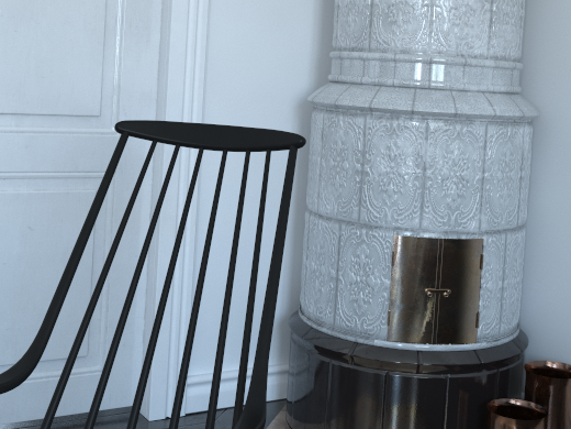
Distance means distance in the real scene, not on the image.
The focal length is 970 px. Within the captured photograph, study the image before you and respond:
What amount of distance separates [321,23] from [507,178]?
86 centimetres

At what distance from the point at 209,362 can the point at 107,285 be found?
1.42 ft

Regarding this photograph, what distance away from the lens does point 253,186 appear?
321 centimetres

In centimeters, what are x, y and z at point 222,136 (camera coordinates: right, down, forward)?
(-13, -15, 193)

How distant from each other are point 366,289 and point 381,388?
28 centimetres

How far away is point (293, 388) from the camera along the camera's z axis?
310 centimetres

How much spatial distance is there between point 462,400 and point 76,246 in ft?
4.73

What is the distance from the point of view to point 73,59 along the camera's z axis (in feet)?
9.50

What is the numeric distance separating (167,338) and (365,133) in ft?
3.00

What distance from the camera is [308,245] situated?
10.1ft

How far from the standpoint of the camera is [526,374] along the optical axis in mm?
2910

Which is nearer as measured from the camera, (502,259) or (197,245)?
(502,259)

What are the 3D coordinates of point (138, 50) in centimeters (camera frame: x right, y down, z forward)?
(-45, -51, 299)

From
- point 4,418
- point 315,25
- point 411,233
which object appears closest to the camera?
point 411,233

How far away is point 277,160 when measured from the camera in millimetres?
3241

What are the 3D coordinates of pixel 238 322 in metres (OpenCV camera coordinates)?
(-0.15, 0.35, 3.27)

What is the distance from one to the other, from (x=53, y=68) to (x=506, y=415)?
1.68 metres

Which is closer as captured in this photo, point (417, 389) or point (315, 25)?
point (417, 389)

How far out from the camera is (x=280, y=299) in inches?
131

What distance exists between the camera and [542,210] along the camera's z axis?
308 cm

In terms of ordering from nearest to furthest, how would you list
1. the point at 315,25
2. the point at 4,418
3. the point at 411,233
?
the point at 411,233 < the point at 4,418 < the point at 315,25

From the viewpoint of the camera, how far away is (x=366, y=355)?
2841mm
